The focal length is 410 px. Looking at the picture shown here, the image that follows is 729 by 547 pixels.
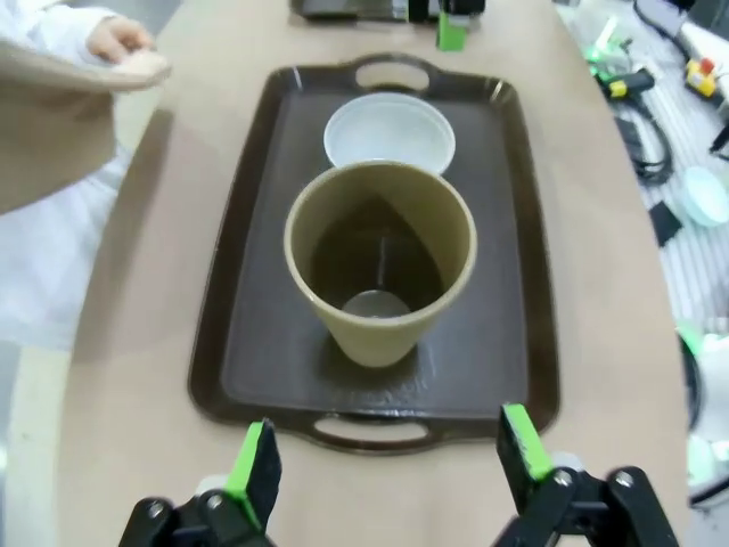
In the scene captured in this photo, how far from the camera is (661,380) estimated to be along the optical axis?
1.021ft

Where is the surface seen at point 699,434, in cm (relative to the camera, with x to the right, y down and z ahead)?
(43.9, 20.3, 38.3)

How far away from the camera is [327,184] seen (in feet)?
0.649

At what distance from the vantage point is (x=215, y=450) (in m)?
0.295

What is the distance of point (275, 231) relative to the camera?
371mm

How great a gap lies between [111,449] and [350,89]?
0.452 meters

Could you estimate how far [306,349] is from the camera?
0.326 metres

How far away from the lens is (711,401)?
14.93 inches

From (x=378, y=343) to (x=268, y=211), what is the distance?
223 mm

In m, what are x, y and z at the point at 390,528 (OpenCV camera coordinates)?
(0.020, 0.186, 0.271)

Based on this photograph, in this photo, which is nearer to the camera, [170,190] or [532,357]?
[532,357]

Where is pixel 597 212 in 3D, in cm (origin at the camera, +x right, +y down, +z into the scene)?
(24.6, -7.0, 38.5)

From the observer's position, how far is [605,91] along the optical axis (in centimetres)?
63.7

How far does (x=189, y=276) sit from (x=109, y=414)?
0.148 meters

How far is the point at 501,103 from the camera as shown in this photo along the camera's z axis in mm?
435

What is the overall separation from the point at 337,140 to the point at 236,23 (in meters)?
0.358

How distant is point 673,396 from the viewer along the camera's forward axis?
0.997 feet

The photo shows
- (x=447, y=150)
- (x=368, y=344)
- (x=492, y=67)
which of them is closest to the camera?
(x=368, y=344)

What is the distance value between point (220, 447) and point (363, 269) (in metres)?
0.180

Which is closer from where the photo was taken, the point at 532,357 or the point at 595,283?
the point at 532,357

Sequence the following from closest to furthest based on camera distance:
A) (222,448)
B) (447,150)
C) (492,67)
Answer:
(222,448)
(447,150)
(492,67)

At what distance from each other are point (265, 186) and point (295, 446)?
0.798 ft
